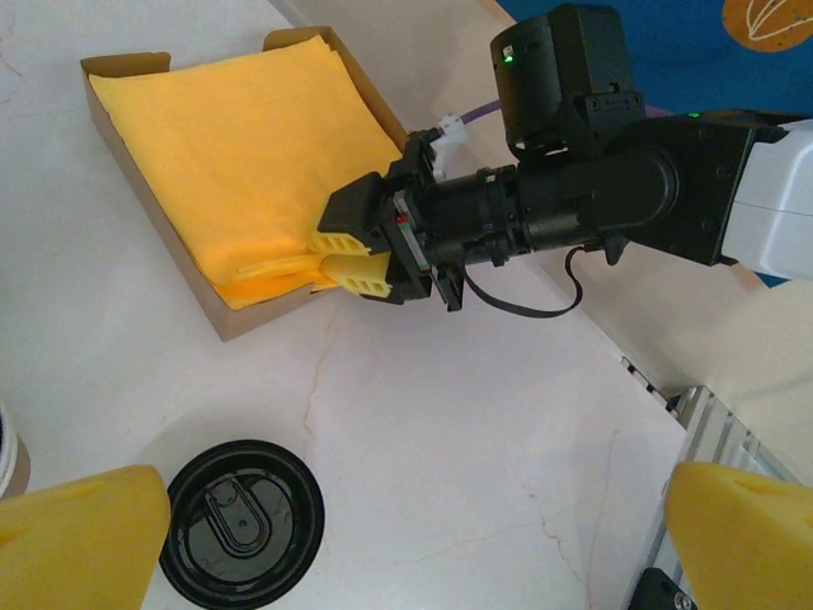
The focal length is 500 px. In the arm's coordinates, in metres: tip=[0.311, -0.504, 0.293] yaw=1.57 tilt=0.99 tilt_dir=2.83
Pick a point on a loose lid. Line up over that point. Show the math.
Loose lid: at (241, 521)
Spot straight below the gripper: (244, 538)
Gap right in the picture ≈ -0.003 m
Gap up in the picture ≈ 0.008 m
Picture right, in the arm's axes = (cos(yaw), sin(yaw)) = (cos(1.57), sin(1.57)) = (0.001, 1.000)
Picture up, in the arm's axes = (-sin(yaw), cos(yaw)) = (-1.000, 0.001)
Move = gap right · picture right + gap up · picture up = -0.003 · (0.001, 1.000) + 0.008 · (-1.000, 0.001) = (-0.008, -0.003) m
Goal = tip + move = (0.311, -0.504) + (-0.008, -0.003) = (0.303, -0.507) m
Length of the move = √((-0.008)² + (-0.003)²) = 0.009 m
Lined up to begin with (within 0.02 m)? 0.009 < 0.02, so yes
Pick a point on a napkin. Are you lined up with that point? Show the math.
Napkin: at (229, 153)
Spot straight below the gripper: (244, 538)
Gap right in the picture ≈ -0.050 m
Gap up in the picture ≈ 0.259 m
Picture right, in the arm's axes = (cos(yaw), sin(yaw)) = (cos(1.57), sin(1.57)) = (0.001, 1.000)
Picture up, in the arm's axes = (-sin(yaw), cos(yaw)) = (-1.000, 0.001)
Move = gap right · picture right + gap up · picture up = -0.050 · (0.001, 1.000) + 0.259 · (-1.000, 0.001) = (-0.259, -0.050) m
Goal = tip + move = (0.311, -0.504) + (-0.259, -0.050) = (0.052, -0.554) m
Length of the move = √((-0.259)² + (-0.050)²) = 0.264 m
Lined up (within 0.02 m)? 0.264 ≥ 0.02, so no
